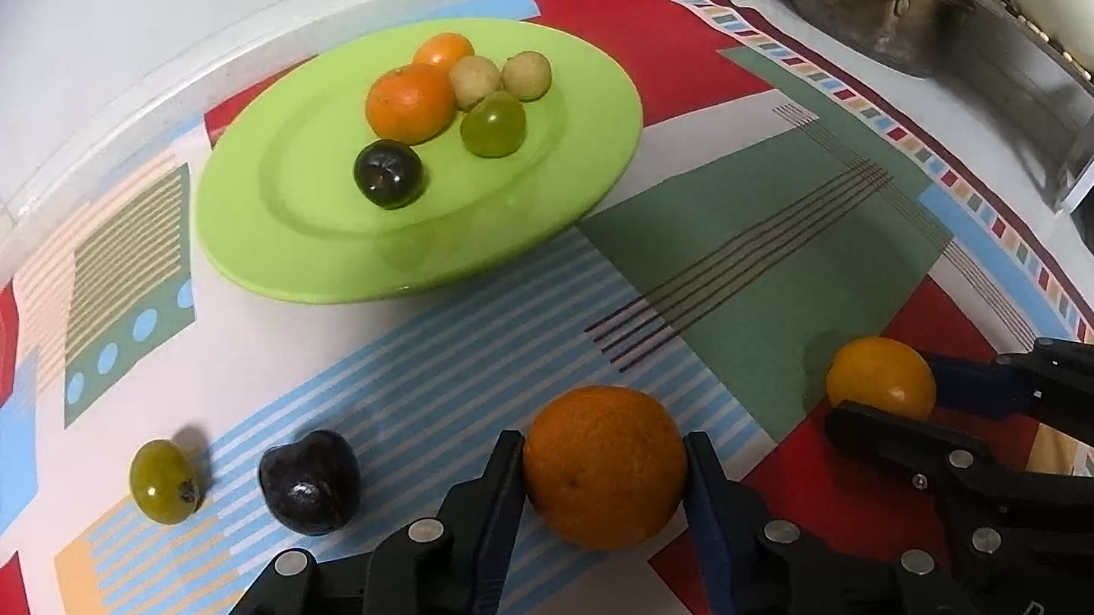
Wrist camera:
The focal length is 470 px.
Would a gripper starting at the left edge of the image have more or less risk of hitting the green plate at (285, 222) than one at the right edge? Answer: more
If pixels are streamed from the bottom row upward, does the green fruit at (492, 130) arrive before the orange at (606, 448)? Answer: no
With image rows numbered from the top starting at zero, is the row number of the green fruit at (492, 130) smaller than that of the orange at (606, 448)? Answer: yes
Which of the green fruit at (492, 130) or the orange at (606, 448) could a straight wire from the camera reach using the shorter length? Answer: the orange
